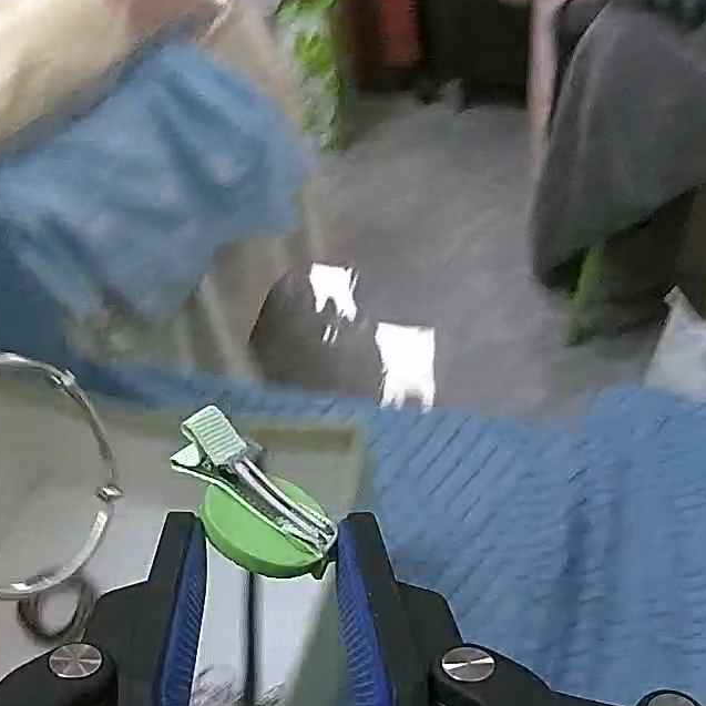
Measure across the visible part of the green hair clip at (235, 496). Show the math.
Real size ≈ 3.7 cm
Opposite edges: (182, 446), (321, 577)
Size in the image = √((321 − 182)² + (577 − 446)²) = 191 px
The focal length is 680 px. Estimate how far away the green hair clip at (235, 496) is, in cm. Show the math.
Depth = focal length × real size / size in the image = 680 × 3.7 / 191 = 13.2 cm
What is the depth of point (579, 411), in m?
0.880
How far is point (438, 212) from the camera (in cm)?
126.9
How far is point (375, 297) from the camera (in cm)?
113.2
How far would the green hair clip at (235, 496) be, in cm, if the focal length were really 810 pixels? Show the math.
Depth = focal length × real size / size in the image = 810 × 3.7 / 191 = 15.7 cm
